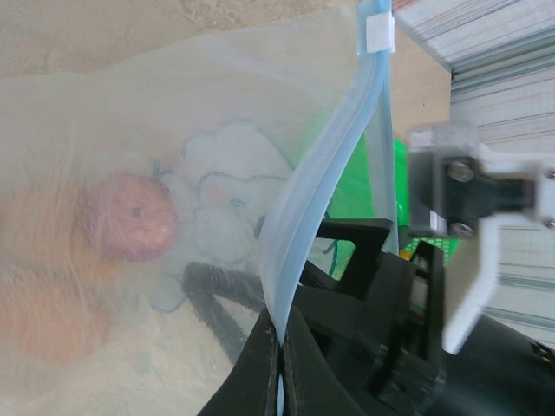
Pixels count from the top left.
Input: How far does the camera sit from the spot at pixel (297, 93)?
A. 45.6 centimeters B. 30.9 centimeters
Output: A.
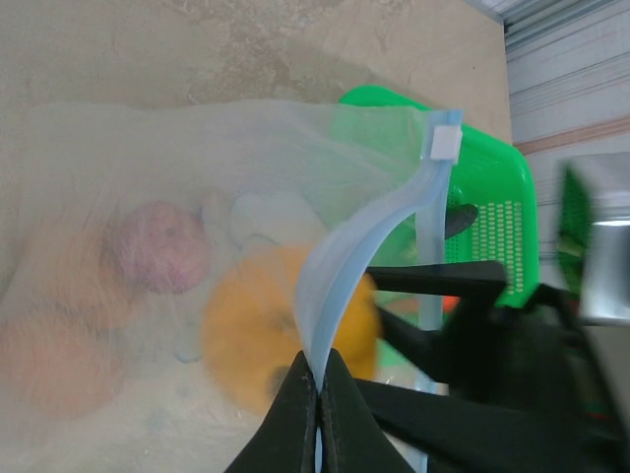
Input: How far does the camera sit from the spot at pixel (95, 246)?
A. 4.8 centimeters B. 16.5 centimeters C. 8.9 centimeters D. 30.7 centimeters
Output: D.
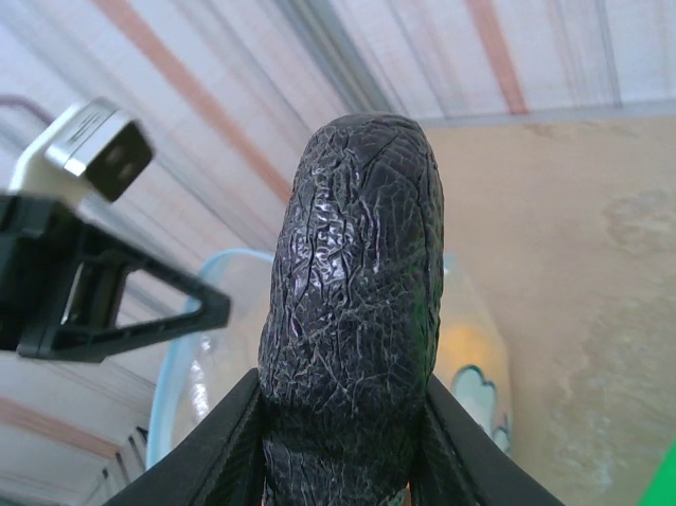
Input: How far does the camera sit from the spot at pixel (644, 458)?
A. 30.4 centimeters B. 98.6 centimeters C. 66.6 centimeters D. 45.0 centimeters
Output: A.
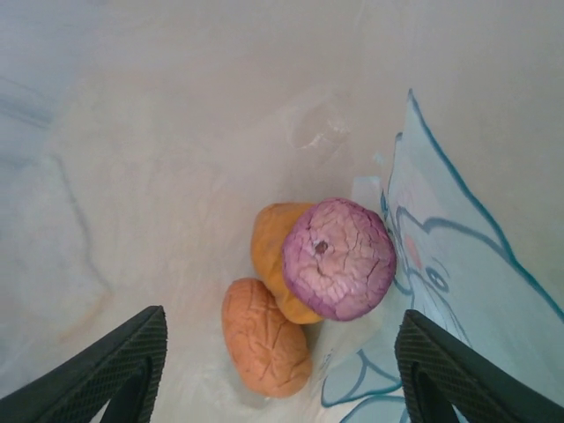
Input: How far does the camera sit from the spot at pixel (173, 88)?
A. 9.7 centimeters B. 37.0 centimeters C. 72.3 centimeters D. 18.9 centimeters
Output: B.
